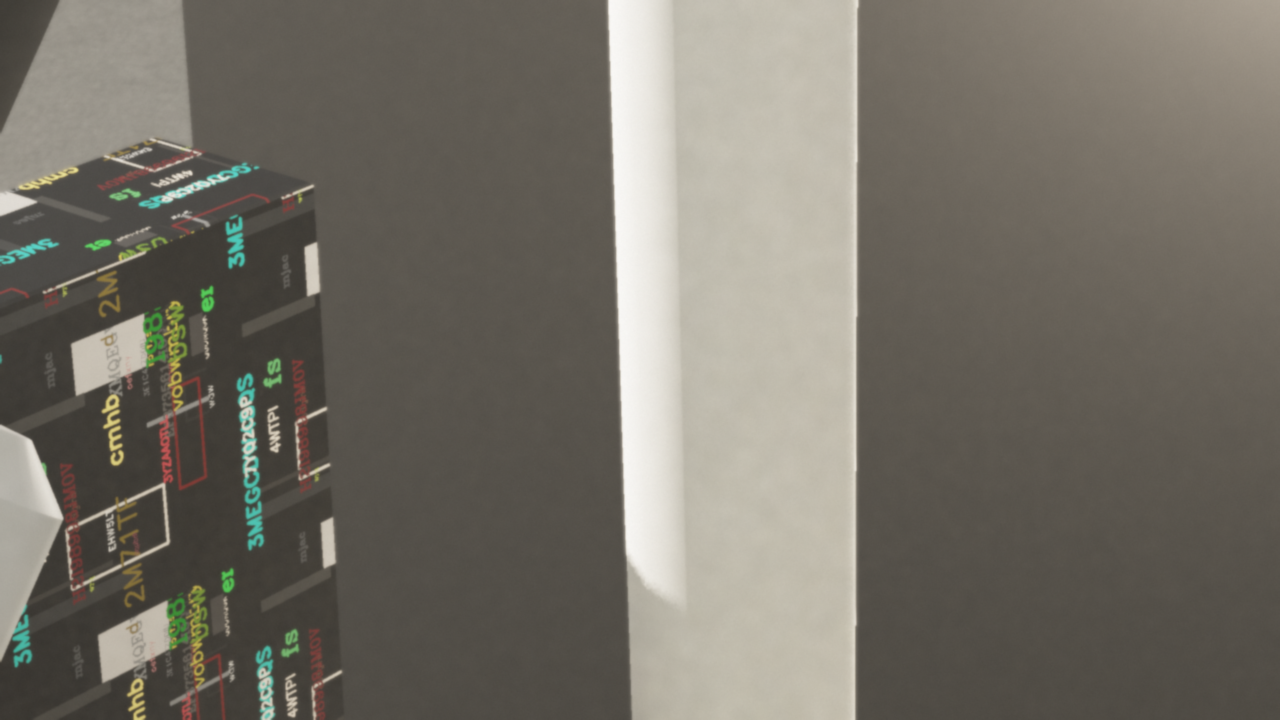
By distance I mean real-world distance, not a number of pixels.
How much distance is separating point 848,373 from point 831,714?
7.7cm

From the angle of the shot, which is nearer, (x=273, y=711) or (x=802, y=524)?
(x=802, y=524)

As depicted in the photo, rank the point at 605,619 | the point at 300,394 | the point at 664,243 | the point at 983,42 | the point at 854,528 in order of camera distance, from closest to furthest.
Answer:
1. the point at 664,243
2. the point at 854,528
3. the point at 300,394
4. the point at 983,42
5. the point at 605,619

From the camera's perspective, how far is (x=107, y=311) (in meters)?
0.735

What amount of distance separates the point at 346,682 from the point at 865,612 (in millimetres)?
215

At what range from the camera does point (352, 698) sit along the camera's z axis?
1.288 m

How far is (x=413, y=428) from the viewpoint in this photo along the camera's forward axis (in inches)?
48.60

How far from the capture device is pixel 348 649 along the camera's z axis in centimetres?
127.9

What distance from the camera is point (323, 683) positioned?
828mm

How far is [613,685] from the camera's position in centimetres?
126.6

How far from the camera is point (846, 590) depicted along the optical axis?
66.2 cm

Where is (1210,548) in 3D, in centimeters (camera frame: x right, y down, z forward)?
(21.5, 7.1, 119.9)

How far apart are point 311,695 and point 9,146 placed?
11.424ft

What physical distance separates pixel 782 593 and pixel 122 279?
0.185m

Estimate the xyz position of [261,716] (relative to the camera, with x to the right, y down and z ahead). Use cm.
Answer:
(-9.7, 9.1, 81.2)

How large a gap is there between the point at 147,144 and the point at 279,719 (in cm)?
15.1

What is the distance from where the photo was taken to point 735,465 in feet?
2.080

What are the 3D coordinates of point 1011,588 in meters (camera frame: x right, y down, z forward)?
(0.142, 0.088, 1.219)

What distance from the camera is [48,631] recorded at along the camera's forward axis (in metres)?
0.745

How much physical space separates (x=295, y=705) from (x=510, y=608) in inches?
17.29

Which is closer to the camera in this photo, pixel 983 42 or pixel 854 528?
pixel 854 528

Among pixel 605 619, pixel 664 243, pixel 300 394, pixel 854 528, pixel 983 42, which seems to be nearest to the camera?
pixel 664 243
